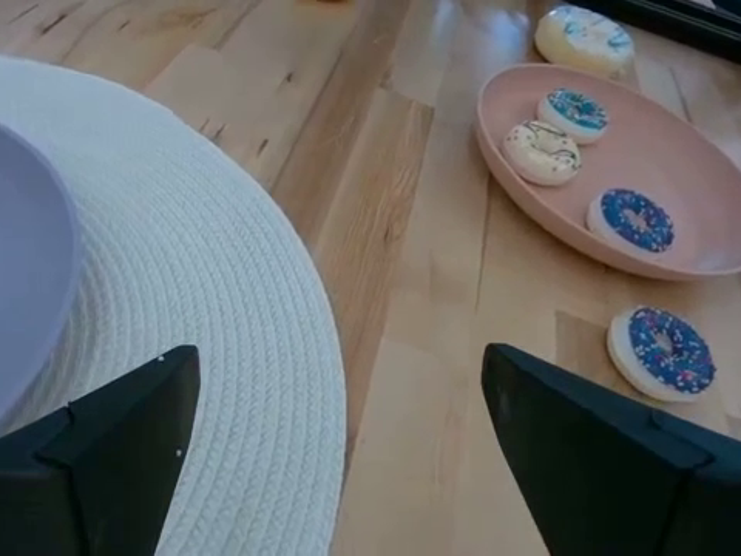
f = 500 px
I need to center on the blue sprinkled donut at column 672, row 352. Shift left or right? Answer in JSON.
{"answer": "right"}
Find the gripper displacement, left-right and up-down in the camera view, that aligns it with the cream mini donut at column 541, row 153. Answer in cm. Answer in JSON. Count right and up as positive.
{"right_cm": 13.6, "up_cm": 2.6}
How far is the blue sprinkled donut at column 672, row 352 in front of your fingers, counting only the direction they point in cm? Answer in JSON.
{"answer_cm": 11.8}
